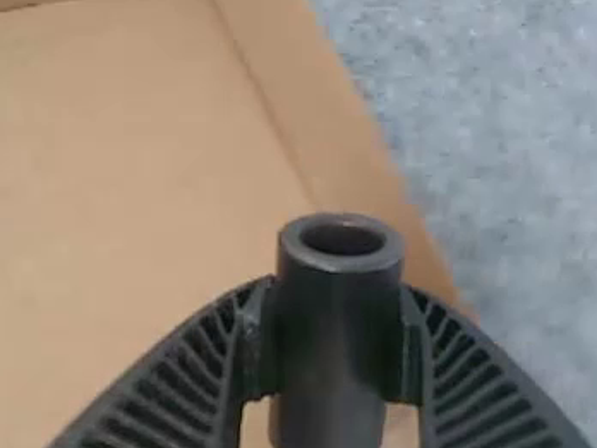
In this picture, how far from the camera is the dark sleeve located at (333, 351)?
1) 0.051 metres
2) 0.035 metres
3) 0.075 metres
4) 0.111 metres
4
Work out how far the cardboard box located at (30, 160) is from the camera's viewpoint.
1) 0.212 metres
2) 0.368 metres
1
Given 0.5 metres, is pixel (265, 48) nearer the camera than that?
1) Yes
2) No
1
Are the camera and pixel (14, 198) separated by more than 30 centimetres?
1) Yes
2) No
2
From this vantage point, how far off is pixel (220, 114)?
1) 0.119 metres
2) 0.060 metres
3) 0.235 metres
3
